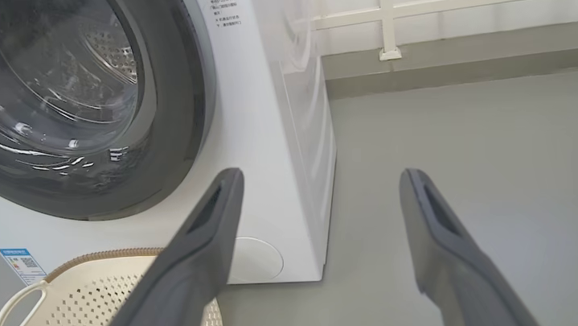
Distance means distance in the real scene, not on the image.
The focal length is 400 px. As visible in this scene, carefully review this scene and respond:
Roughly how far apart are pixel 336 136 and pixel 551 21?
31.10 inches

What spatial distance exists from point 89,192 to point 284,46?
1.066 feet

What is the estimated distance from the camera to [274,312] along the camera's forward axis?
64.1 cm

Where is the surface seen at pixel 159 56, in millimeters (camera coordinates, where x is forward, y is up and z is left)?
(421, 114, 139)

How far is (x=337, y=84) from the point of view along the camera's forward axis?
1.153 meters

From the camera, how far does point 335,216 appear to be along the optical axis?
0.786 meters

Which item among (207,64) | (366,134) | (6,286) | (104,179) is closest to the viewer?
(207,64)

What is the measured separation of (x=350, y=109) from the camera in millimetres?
1142

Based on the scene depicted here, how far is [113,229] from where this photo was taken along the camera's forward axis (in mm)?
635

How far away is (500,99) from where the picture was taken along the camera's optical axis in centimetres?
102.6

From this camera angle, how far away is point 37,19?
20.29 inches

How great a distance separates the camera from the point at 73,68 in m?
0.549

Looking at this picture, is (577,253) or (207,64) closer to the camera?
(207,64)

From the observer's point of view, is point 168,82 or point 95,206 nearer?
point 168,82

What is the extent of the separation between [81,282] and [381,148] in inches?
26.17

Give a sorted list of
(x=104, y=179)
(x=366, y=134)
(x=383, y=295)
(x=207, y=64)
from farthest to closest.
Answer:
(x=366, y=134), (x=383, y=295), (x=104, y=179), (x=207, y=64)

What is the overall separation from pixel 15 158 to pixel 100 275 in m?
0.220

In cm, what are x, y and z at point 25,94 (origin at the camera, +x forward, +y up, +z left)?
(58.5, 10.0, 38.7)

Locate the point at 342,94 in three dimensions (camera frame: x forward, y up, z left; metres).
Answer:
(1.187, 0.208, -0.162)

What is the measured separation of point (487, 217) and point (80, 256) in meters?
0.698

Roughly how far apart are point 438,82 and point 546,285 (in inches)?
28.11

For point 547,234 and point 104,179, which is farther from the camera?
point 547,234

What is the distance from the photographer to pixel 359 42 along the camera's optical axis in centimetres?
120.0
